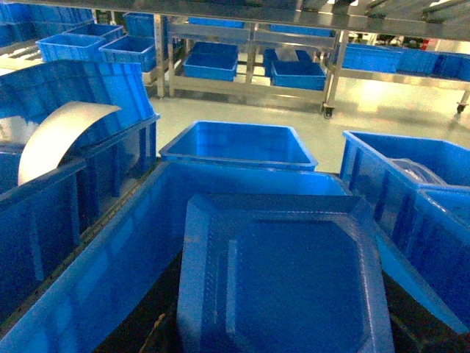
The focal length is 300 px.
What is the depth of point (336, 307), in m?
0.062
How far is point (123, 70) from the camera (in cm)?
75.6
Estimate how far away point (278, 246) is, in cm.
6.6
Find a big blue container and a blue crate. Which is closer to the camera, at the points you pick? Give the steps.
Big blue container: pixel (281, 271), depth ≈ 6.5 cm
Blue crate: pixel (261, 146), depth ≈ 96.4 cm
Depths: 6.5 < 96.4
Answer: big blue container
